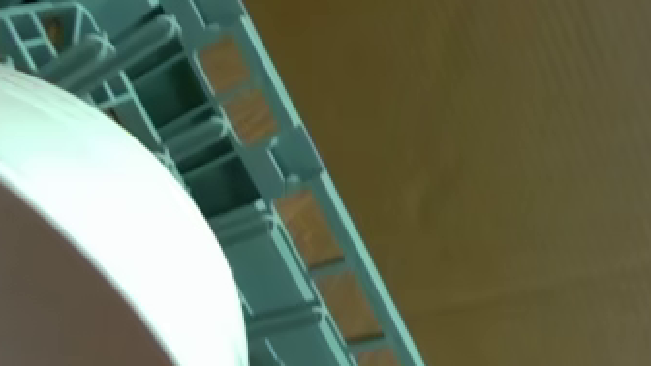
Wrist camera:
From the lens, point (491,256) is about 529 millimetres away.
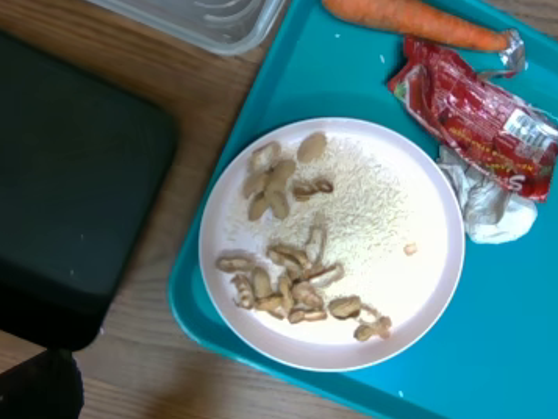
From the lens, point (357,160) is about 354 millimetres away.
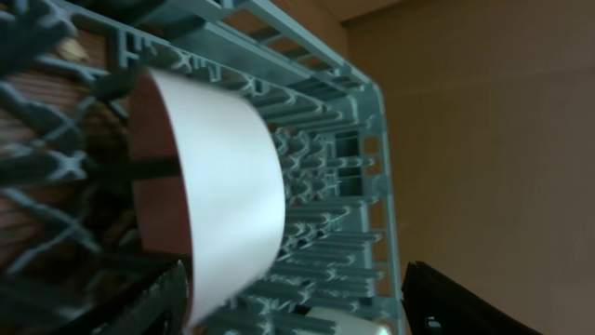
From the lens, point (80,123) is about 184 millimetres away.
